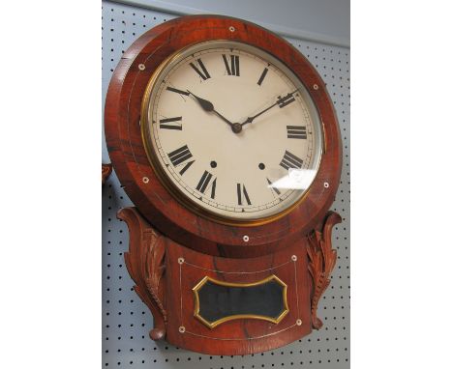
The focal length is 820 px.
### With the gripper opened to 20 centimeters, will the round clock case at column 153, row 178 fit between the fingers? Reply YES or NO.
NO.

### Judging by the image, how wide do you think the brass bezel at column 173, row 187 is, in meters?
0.325 meters.

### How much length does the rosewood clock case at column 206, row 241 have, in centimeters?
59.7 centimeters.

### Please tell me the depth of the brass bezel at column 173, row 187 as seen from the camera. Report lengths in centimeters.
140.4 centimeters.

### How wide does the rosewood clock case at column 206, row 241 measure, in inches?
14.7 inches.

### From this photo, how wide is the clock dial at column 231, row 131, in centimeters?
30.3 centimeters.

